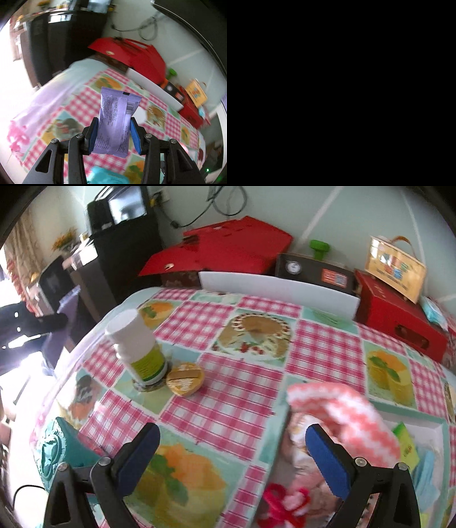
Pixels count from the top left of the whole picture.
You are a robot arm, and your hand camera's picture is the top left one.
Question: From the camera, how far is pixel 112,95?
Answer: 123 millimetres

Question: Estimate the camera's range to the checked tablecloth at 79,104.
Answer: 266 millimetres

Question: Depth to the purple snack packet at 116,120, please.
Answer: 116 millimetres

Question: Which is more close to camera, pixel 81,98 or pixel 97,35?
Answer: pixel 81,98

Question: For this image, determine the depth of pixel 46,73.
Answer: 449 millimetres

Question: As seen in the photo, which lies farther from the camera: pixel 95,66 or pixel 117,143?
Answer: pixel 95,66

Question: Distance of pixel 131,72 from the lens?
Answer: 465 millimetres

